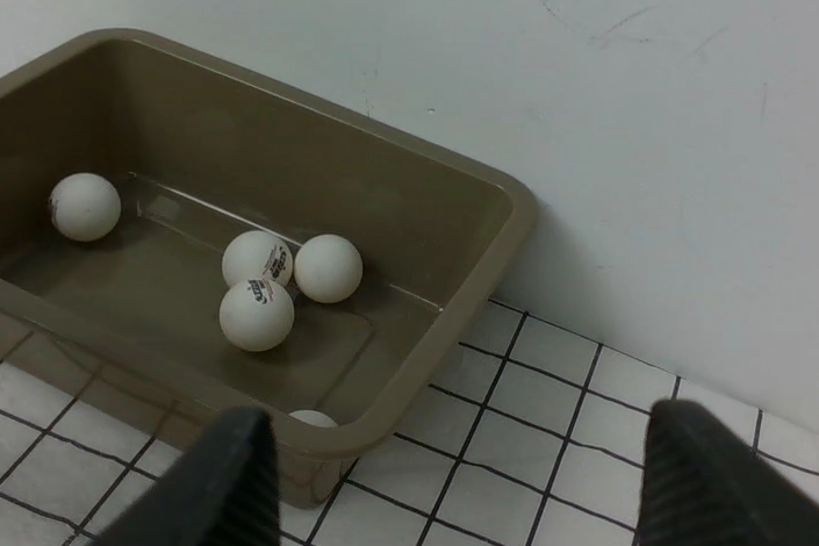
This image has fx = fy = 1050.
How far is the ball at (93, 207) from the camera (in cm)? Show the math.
True span ≈ 4.0 cm
Opposite edges: (49, 207), (121, 207)
Span in the image = 121 − 49 = 72 px
Depth = focal length × true span ÷ span in the image = 1050 × 4.0 ÷ 72 = 58.3 cm
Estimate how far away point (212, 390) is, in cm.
44.2
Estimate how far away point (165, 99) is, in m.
0.647
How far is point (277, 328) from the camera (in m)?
0.564
